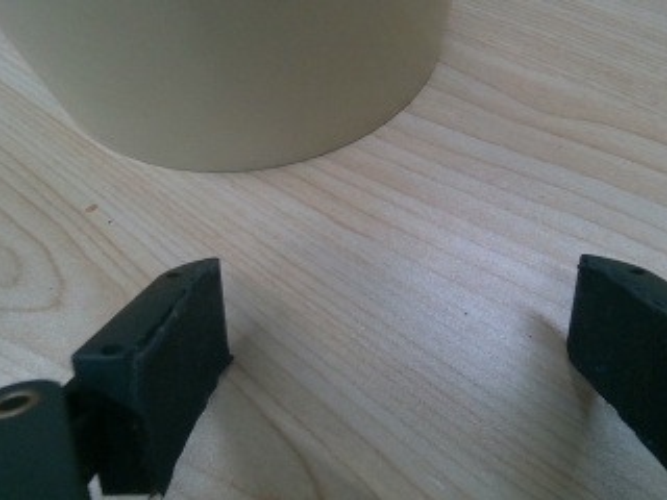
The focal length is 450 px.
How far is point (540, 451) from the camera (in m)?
0.092
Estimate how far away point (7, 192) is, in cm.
12.5
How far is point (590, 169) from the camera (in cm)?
12.7
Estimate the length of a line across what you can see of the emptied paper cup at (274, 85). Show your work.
True span ~ 10.5 cm
Endpoints: (46, 85), (422, 85)
Span in the image = 422 - 46 = 376 px
